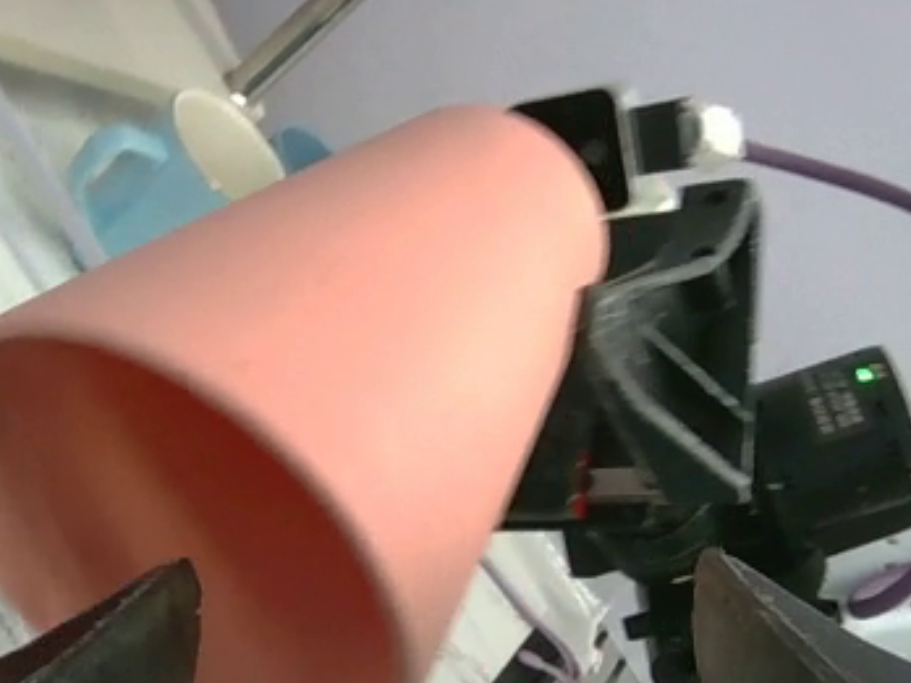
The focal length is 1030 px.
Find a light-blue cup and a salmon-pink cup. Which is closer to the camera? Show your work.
Light-blue cup: pixel (140, 179), depth ≈ 53.8 cm
Salmon-pink cup: pixel (291, 399), depth ≈ 13.2 cm
Compare the depths: 13.2 < 53.8
Closer to the camera: salmon-pink cup
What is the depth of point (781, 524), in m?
0.357
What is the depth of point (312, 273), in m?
0.152
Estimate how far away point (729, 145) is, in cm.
35.1
